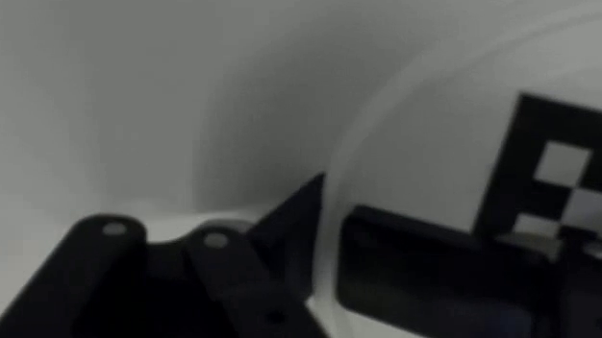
1. Give me the range from the camera to the point at <544, 218>. Tell me briefly.
Looking through the camera, the point at <544, 218> is about 17.3 cm away.
2. Compute the depth of the white lid at pixel <595, 148> in camera coordinates. Tell me briefly.
The white lid at pixel <595, 148> is at a depth of 17.1 cm.
3. What distance is the point at <478, 61> from the camera at? Tell me briefly.
The distance between the lens and the point at <478, 61> is 16.4 cm.
4. What distance separates the point at <333, 132> from the camera? Tell me briefly.
In camera coordinates, the point at <333, 132> has a depth of 16.5 cm.
